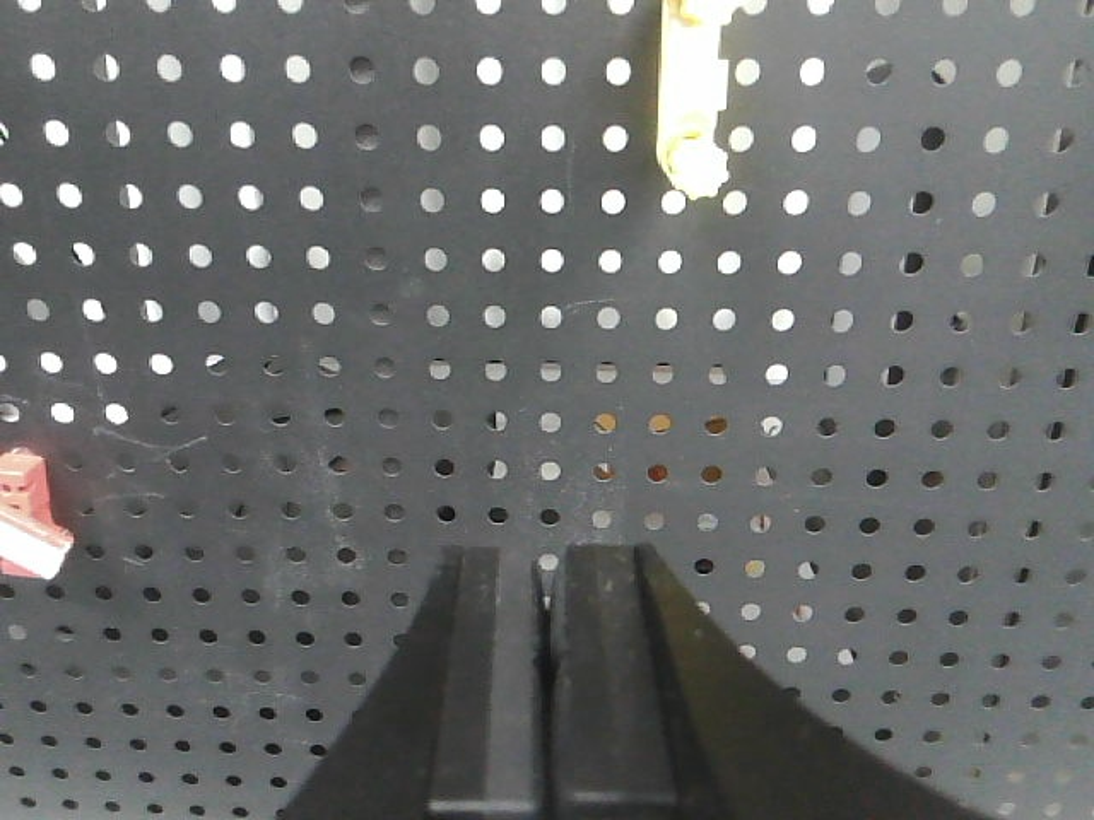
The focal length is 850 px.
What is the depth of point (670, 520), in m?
0.263
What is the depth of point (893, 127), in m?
0.220
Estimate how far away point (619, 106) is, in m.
0.220
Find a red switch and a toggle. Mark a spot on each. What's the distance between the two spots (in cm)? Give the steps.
Red switch: at (26, 515), depth ≈ 25.5 cm
Toggle: at (691, 108), depth ≈ 19.9 cm
Offset in the image plane ≈ 21.5 cm
Depth offset = 25.5 − 19.9 = 5.6 cm
Straight-line distance = √(offset in the image plane² + depth offset²) = √(21.5² + 5.6²) = 22.2 cm
